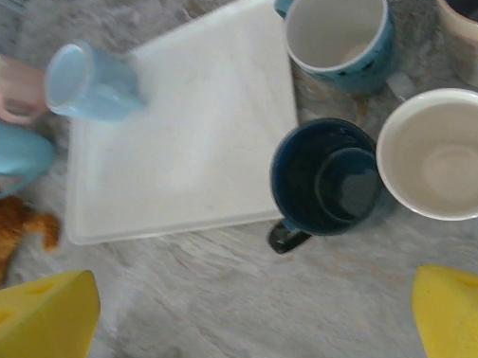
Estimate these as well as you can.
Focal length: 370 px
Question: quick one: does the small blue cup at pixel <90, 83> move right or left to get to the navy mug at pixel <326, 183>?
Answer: right

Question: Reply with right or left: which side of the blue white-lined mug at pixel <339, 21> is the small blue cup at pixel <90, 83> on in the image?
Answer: left

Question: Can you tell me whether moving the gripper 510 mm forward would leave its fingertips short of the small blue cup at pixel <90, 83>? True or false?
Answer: false

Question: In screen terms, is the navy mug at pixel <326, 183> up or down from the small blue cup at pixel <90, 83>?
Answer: down

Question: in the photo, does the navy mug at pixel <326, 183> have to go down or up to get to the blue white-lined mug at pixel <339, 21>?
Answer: up

